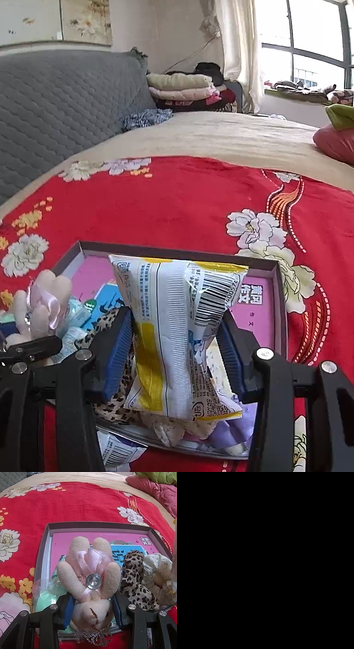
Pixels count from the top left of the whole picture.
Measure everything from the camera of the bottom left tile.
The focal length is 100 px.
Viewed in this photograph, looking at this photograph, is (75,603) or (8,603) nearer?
(75,603)

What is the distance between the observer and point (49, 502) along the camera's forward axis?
1.025ft

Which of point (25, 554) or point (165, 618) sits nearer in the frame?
point (165, 618)

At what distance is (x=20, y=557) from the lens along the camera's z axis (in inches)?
7.20

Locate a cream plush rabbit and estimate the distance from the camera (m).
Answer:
(91,578), 0.101 m

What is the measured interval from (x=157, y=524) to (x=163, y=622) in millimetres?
432

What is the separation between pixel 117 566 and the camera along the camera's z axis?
0.326 feet

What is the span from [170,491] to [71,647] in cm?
110.9

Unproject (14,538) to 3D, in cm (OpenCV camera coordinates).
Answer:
(-18.2, -5.2, 20.4)

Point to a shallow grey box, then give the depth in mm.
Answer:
[97,525], 256 mm

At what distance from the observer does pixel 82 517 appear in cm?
29.3

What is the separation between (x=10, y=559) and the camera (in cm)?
17.4

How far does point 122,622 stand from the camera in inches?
2.54

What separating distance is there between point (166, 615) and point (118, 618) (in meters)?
0.040

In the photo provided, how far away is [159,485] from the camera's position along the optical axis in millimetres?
591

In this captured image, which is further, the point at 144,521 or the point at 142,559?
the point at 144,521

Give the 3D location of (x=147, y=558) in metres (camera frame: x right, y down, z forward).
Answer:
(0.106, -0.004, 0.168)

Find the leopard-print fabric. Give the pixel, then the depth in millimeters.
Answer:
[134, 578], 129 millimeters

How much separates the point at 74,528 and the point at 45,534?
7.5 cm

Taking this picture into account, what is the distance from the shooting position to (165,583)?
5.89 inches
